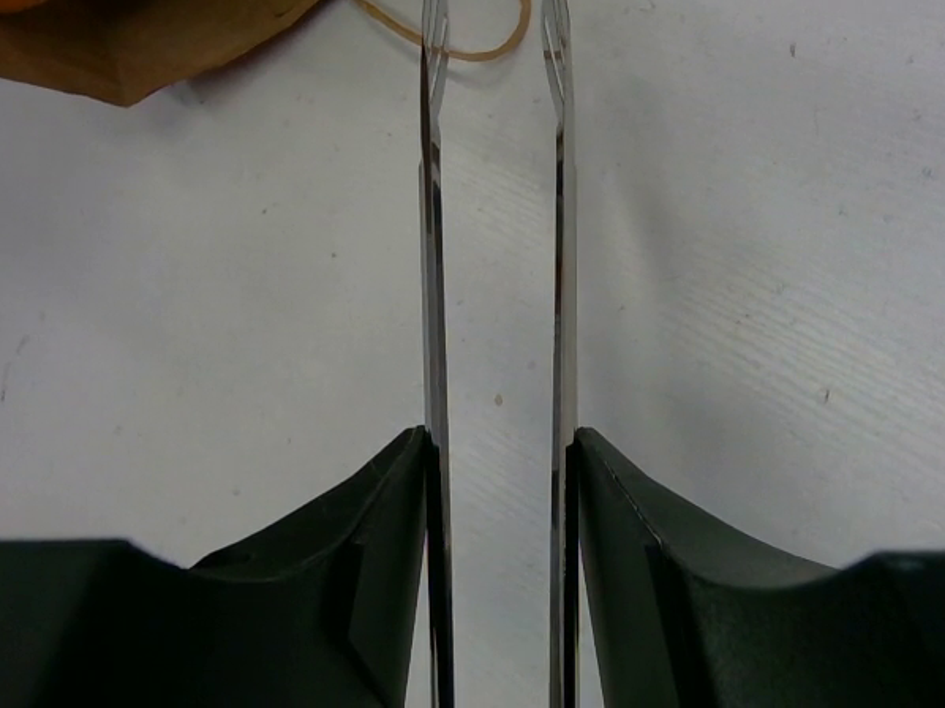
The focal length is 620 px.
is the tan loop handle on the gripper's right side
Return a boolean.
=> False
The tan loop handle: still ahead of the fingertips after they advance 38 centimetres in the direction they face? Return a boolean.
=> False
